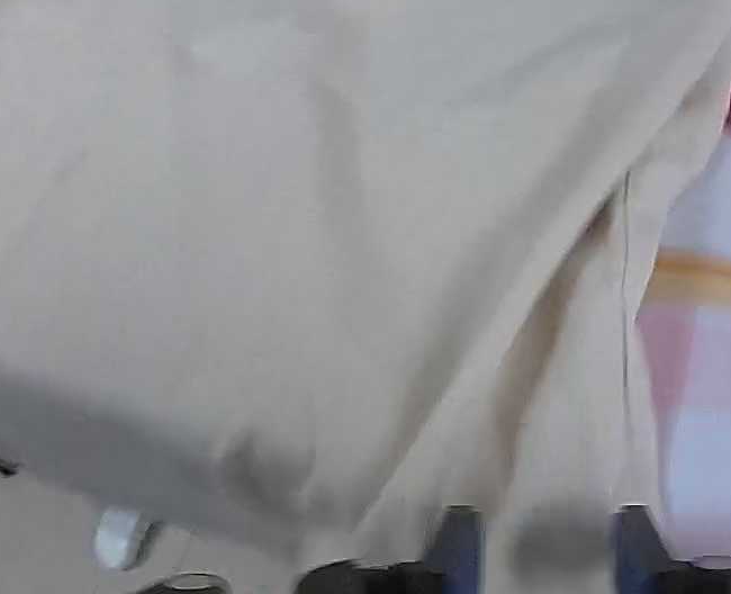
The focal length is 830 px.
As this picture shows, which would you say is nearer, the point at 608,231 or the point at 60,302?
the point at 608,231

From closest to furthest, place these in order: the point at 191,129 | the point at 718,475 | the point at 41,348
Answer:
1. the point at 718,475
2. the point at 41,348
3. the point at 191,129

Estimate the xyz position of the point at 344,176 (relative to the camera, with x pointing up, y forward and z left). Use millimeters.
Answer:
(36, 253, 7)

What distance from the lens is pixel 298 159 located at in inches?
10.35

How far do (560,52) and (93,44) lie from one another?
8.20 inches

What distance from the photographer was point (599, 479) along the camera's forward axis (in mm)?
177

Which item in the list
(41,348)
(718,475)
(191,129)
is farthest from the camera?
(191,129)

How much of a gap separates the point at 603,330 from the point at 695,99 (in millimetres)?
87

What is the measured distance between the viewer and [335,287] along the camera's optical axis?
0.745 feet

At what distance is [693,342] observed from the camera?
7.56 inches

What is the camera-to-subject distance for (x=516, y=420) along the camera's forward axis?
0.192 metres

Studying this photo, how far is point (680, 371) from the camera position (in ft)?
0.619

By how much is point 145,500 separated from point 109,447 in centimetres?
1.8

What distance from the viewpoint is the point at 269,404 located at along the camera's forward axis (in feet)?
0.695

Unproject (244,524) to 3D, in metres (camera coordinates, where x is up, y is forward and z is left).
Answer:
(-0.059, 0.215, 0.033)

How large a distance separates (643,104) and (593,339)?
8.0 cm

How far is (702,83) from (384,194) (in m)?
0.103

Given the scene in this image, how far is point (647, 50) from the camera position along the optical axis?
0.822ft

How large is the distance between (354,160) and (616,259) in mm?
90

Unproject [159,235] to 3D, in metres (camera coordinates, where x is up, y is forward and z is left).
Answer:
(0.019, 0.262, 0.066)

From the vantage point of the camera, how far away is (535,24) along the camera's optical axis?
0.275m

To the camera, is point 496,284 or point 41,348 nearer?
point 496,284
